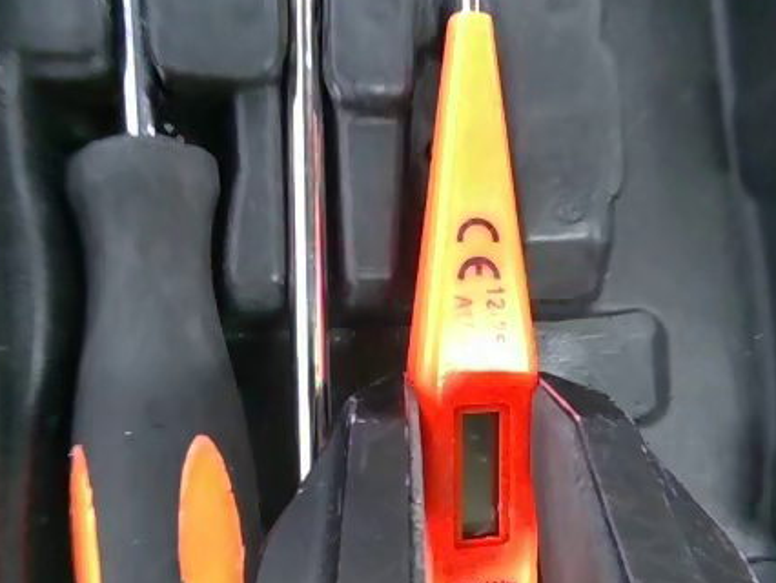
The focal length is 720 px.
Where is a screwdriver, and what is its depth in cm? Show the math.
Pixel: (472, 370)
Edges: (410, 349), (534, 349)
Span in pixels = 534 − 410 = 124 px
Real span ≈ 1.6 cm
Depth = focal length × real span / span in pixels = 720 × 1.6 / 124 = 9.3 cm
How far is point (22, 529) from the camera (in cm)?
9.1
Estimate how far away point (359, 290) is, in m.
0.102
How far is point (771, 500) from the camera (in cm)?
12.4
